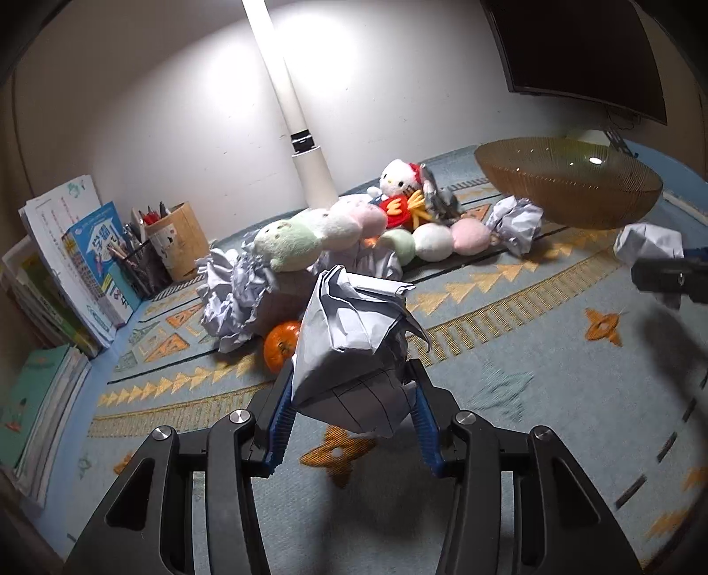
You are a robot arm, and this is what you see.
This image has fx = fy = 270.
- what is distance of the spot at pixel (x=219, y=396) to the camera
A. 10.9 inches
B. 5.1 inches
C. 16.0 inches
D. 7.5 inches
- D
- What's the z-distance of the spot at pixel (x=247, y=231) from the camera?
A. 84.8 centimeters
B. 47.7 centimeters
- B
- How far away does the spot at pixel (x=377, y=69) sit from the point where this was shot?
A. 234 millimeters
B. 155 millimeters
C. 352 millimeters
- C
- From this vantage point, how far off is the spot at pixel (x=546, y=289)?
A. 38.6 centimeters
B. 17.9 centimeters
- B
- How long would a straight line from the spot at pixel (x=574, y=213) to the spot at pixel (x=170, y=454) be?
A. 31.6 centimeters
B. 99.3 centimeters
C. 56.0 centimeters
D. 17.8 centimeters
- A
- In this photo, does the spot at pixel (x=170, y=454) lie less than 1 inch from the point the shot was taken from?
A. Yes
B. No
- B
